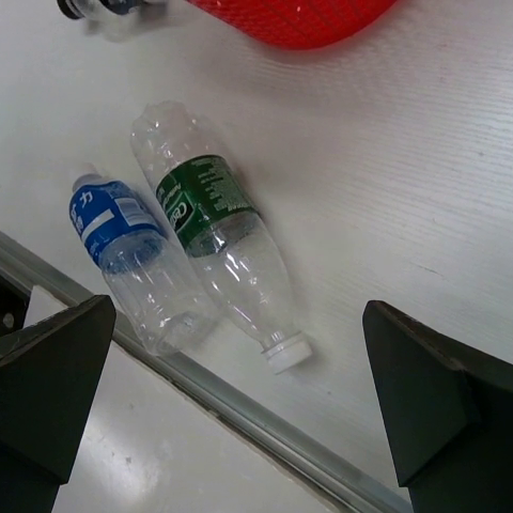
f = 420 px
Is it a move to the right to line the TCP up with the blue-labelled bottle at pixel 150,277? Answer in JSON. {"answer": false}
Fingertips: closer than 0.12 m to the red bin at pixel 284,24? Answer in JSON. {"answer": false}
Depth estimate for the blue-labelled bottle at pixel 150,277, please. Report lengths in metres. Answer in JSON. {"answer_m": 0.352}
